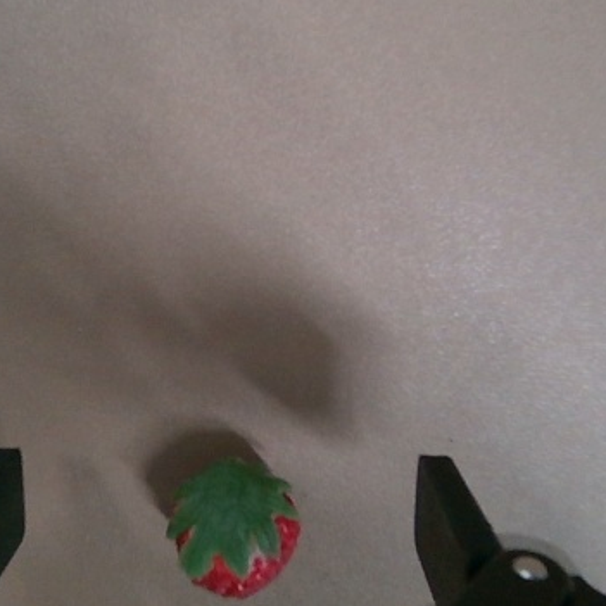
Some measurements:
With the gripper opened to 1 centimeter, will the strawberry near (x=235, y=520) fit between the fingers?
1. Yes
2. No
2
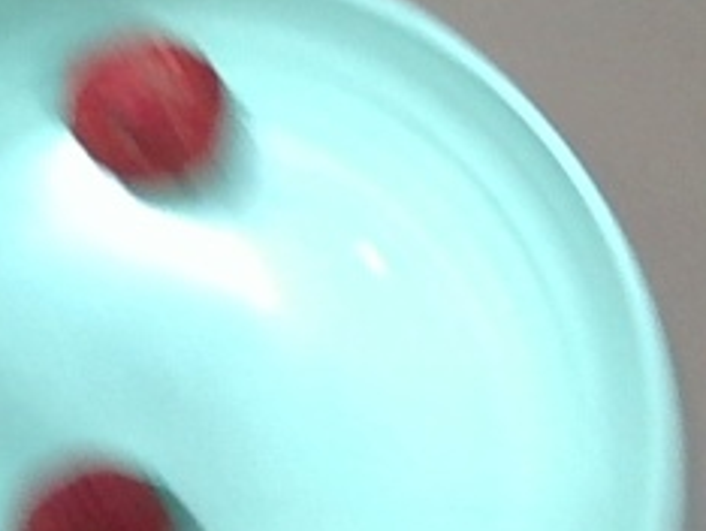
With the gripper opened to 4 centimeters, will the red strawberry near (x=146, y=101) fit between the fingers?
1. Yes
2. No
1
